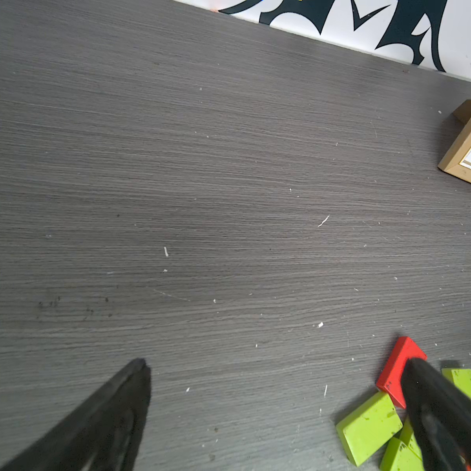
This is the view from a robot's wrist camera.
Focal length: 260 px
In the wrist view, the vertical jog that puts the tool tip in line with the lime green block at (x=368, y=427) is 17.9 cm down.
The lateral shift required before the jaws line up with the red block at (x=391, y=370) is 12.4 cm right.
Relative to the gripper, the lime green block at (x=368, y=427) is on the right.
The approach-axis offset between the TCP and the lime green block at (x=368, y=427) is 7.6 cm.
